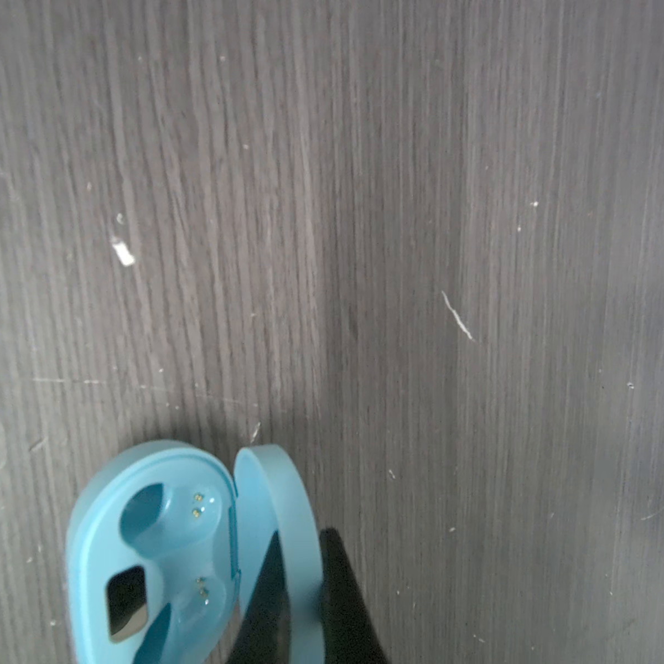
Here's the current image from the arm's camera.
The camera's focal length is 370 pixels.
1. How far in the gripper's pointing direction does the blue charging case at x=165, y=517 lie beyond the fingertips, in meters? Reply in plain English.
Measured along the approach axis, the fingertips are short of the blue charging case at x=165, y=517 by 0.006 meters.
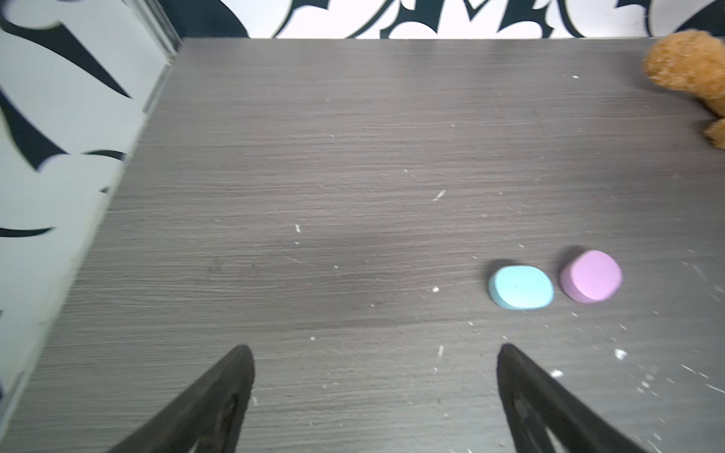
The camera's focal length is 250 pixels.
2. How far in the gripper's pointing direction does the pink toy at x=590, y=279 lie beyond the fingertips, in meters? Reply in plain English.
Measured along the approach axis, the fingertips are short of the pink toy at x=590, y=279 by 0.148 meters.
